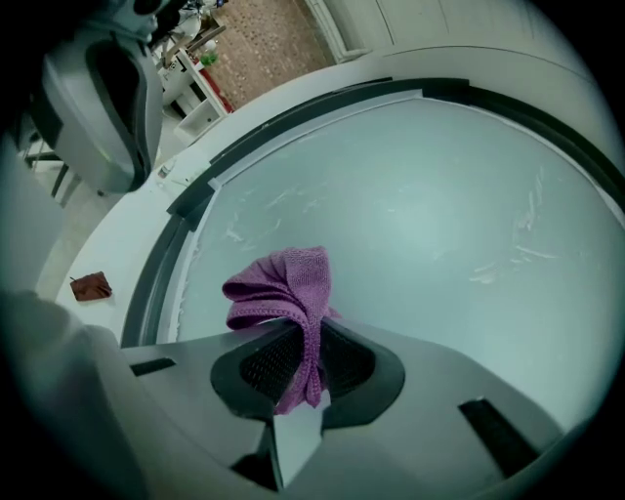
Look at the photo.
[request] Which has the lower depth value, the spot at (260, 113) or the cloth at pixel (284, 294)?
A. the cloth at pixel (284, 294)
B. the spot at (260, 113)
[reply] A. the cloth at pixel (284, 294)
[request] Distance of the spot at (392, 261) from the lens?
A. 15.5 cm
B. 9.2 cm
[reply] A. 15.5 cm
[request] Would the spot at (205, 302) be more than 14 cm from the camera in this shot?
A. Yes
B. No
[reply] A. Yes
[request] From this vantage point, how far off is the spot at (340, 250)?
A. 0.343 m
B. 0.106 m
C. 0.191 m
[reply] C. 0.191 m
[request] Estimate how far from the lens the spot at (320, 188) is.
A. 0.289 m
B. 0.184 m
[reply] A. 0.289 m
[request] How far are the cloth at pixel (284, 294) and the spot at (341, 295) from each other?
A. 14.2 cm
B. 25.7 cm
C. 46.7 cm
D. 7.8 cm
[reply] D. 7.8 cm
